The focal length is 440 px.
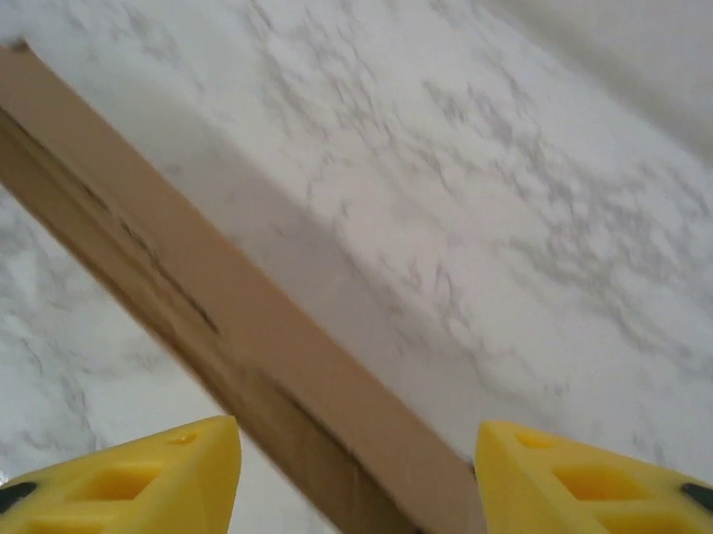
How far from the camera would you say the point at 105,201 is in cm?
18.1

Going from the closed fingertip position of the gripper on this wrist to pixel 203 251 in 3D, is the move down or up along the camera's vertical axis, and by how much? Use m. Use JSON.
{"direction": "up", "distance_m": 0.044}

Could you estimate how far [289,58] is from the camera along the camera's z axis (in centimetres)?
45.0

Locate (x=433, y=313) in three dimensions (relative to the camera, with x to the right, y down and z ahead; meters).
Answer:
(0.065, 0.036, 0.368)

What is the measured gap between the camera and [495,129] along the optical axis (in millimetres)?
463

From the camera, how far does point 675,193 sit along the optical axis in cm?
47.6

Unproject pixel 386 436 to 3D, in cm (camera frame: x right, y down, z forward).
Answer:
(1.2, 6.5, 17.1)

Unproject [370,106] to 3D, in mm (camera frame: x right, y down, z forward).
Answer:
(14, -167, 444)

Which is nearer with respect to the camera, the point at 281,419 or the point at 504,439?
the point at 504,439

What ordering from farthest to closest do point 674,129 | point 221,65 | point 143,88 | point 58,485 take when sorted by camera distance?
point 674,129 → point 221,65 → point 143,88 → point 58,485

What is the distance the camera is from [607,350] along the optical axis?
384mm

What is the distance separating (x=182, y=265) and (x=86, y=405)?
186 millimetres

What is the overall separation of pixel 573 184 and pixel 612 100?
0.496 ft

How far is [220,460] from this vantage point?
8.1 centimetres

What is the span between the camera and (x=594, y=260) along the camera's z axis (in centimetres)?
41.9

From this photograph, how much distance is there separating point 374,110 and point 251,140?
0.13m

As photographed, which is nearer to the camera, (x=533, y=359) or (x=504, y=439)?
(x=504, y=439)

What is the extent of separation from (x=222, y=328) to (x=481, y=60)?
0.47 metres

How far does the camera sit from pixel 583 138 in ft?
1.58

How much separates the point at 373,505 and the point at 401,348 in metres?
0.19

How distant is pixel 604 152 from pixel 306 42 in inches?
13.58

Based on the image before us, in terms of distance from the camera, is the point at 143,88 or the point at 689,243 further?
the point at 689,243

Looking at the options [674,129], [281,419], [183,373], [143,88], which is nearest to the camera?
[281,419]

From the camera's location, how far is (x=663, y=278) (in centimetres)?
42.6

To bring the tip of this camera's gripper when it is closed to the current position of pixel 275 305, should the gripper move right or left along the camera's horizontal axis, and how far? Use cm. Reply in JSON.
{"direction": "left", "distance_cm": 3.4}

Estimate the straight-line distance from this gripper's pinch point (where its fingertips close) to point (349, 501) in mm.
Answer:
83

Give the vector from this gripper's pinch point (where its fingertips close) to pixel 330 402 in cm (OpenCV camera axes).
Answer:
(-1.1, 1.5, 7.8)
